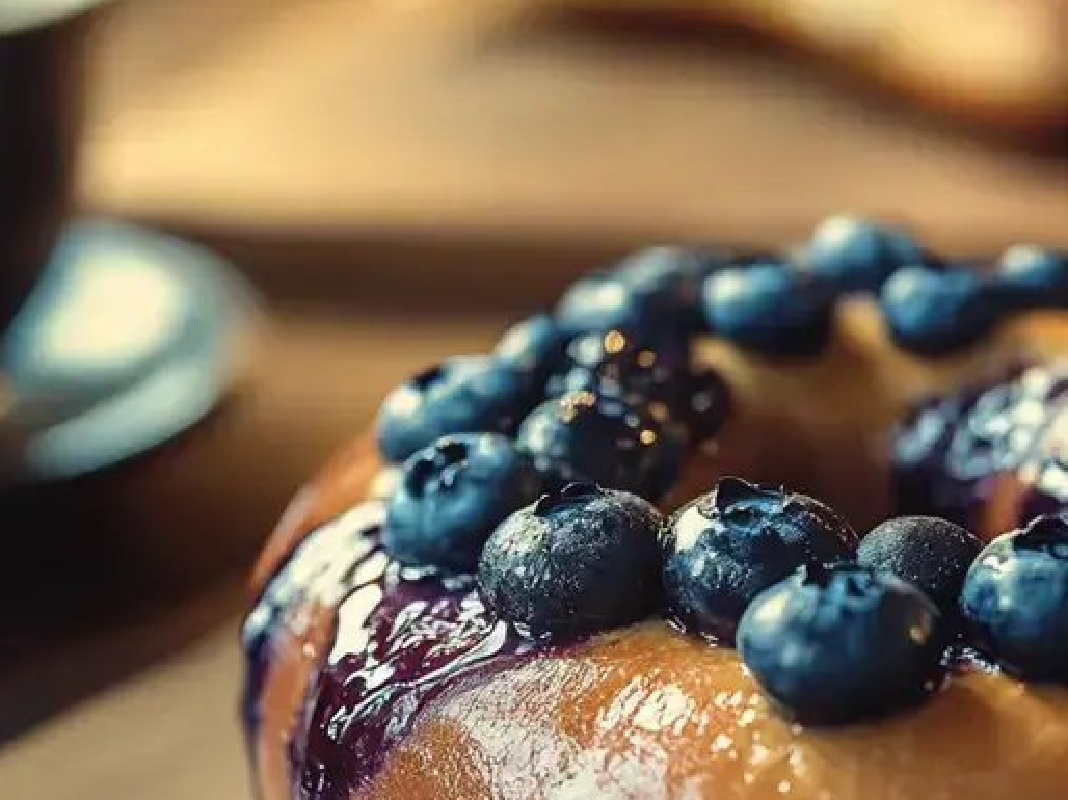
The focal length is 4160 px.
(1) Need depth of the blueberry near (844,645) from the camera. Give it in inches. Roughly is fine. Number only.
Solution: 15
(2) Distance between the saucer near (9,414) and the blueberry bagel near (923,678) please
Give it in inches. Roughly is fine. Number only.
Solution: 8
